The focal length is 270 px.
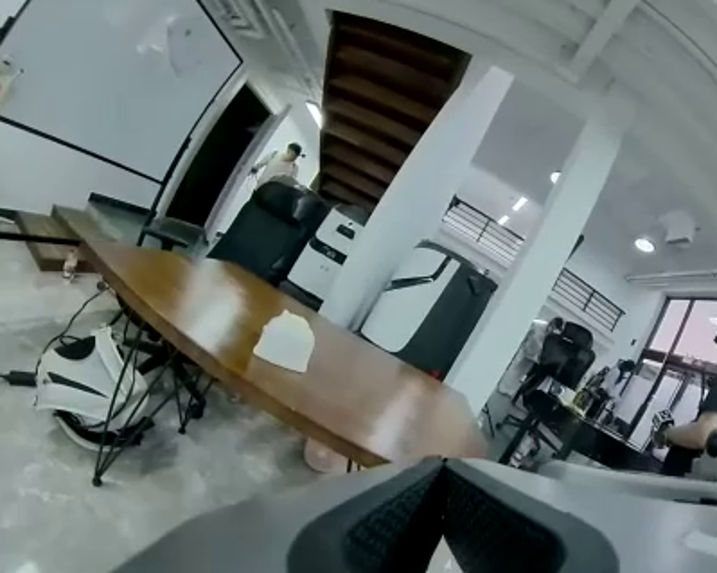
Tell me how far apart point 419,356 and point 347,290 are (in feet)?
2.079

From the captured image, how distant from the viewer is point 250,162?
395.0 cm

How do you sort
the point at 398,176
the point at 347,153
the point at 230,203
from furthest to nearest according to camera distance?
1. the point at 230,203
2. the point at 347,153
3. the point at 398,176

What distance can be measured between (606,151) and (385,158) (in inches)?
83.78

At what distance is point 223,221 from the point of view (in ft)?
13.250

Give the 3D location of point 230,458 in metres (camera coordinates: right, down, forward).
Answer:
(-0.589, 0.703, 1.036)

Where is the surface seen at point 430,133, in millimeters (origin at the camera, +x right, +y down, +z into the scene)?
(401, -976, 1596)

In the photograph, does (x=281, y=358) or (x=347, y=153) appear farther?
(x=347, y=153)

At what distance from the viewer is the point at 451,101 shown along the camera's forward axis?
1.589 meters

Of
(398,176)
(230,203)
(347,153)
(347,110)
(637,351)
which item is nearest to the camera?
(398,176)

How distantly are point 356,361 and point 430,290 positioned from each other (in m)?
1.151

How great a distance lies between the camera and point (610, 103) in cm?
114.1

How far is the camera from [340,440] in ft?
1.188

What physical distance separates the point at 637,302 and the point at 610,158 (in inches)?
278.91

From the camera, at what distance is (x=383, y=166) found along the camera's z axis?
3039 millimetres

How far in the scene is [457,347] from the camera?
5.529 ft

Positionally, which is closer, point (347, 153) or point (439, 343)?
point (439, 343)

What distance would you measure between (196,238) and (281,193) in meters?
3.036

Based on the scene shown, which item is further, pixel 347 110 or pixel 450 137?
pixel 347 110

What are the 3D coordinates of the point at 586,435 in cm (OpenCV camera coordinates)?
(105.8, 70.6, 86.2)

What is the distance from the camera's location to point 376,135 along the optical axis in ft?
9.252

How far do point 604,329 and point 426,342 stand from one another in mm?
6368

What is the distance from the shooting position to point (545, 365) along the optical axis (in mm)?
1893
